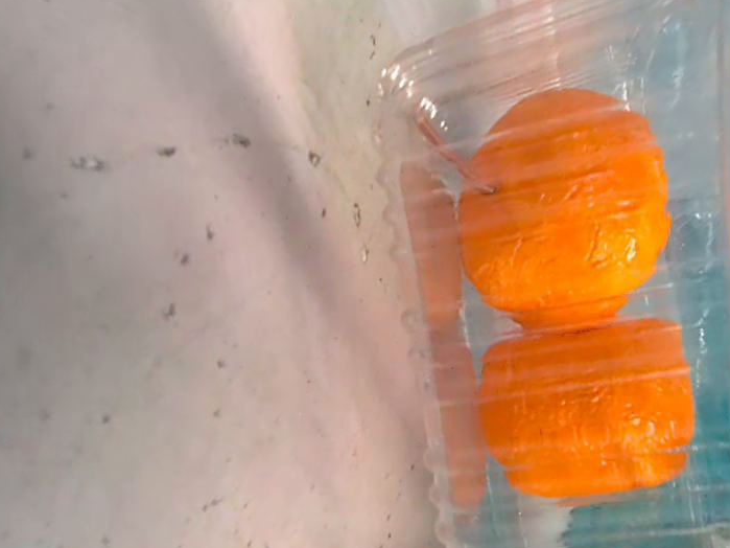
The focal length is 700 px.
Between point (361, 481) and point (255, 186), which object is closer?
point (255, 186)

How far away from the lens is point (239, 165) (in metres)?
0.115

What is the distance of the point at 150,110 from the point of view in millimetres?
97

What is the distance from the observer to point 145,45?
96 mm

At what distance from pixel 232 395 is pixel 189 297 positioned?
0.019 metres

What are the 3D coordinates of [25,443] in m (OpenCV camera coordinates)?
(-0.037, 0.018, 0.083)

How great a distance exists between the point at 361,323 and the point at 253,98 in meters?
0.058

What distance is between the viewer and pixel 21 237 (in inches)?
3.21

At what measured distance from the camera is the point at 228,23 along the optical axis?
0.361ft

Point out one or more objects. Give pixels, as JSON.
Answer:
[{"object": "oranges", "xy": [571, 294]}]

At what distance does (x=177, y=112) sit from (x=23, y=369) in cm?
3.8

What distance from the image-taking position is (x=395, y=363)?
0.580 ft

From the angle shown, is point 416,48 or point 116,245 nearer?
point 116,245

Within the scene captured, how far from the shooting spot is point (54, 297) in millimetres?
86

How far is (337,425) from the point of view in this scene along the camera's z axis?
5.95 inches

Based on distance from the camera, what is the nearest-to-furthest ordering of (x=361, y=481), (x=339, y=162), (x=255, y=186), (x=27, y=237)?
1. (x=27, y=237)
2. (x=255, y=186)
3. (x=339, y=162)
4. (x=361, y=481)

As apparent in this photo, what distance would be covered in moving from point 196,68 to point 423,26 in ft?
0.284

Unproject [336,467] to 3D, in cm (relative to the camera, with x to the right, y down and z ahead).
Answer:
(-0.5, 4.0, 15.3)
